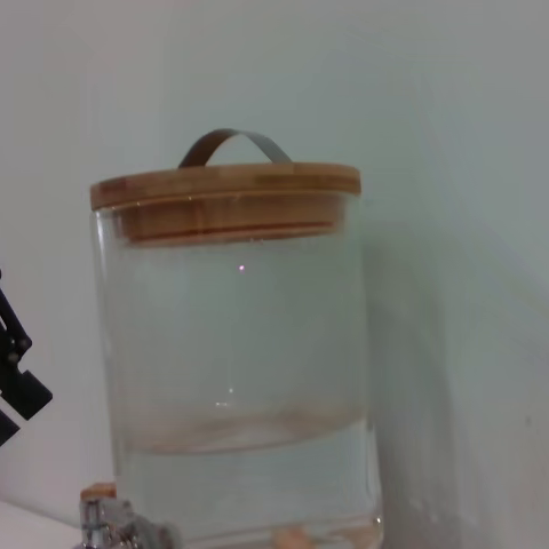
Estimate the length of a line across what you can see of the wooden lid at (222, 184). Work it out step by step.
True size ~ 14.0 cm
Edge pixels: (90, 192), (359, 177)
Size in the image = sqrt((359 - 90)**2 + (192 - 177)**2) = 269 px
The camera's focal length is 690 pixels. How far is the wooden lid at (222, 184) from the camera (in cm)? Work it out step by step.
Depth = focal length * true size / size in the image = 690 * 14.0 / 269 = 35.9 cm
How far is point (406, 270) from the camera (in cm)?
47.1
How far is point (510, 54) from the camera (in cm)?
41.3
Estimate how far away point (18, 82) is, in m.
0.75
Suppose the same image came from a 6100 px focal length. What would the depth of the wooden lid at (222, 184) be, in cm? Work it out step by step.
Depth = focal length * true size / size in the image = 6100 * 14.0 / 269 = 317.5 cm
